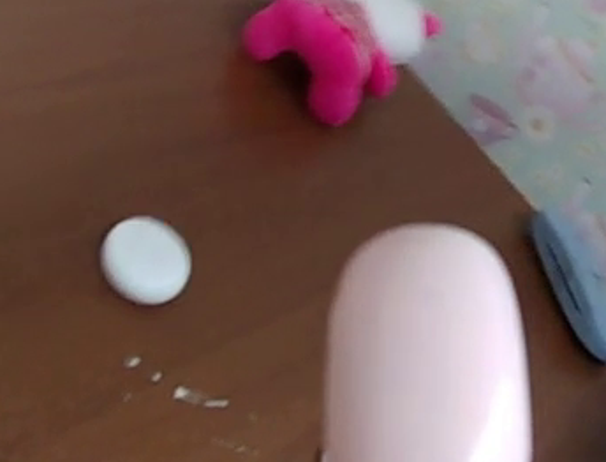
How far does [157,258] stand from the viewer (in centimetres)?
39.7

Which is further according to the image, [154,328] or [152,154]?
[152,154]

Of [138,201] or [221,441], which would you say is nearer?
[221,441]

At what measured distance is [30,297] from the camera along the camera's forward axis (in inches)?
14.09

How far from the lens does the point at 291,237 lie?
49.4 centimetres

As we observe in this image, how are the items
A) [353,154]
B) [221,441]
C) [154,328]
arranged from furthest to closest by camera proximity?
[353,154], [154,328], [221,441]

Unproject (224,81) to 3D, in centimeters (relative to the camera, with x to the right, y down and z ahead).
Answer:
(-6.1, -11.3, 56.5)

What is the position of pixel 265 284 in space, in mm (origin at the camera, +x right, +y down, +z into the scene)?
(-23, 33, 454)

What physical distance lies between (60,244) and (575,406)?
390mm

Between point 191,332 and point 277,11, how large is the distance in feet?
0.960

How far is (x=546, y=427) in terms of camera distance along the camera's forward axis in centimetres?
50.0

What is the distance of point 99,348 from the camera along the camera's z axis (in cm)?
36.3

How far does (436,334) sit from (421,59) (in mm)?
792

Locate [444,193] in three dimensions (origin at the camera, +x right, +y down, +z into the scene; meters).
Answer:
(0.122, -0.033, 0.635)

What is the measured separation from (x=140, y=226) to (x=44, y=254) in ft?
0.187

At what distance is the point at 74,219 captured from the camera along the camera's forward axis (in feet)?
1.330

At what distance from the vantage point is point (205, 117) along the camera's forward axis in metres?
0.525

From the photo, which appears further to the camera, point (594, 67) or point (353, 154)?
point (594, 67)

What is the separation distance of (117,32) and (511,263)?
37.3 centimetres

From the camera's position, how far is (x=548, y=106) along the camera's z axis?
2.442 ft

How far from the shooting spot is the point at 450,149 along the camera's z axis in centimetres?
68.6

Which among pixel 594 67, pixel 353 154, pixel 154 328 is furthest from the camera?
pixel 594 67

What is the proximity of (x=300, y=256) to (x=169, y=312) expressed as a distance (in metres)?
0.115
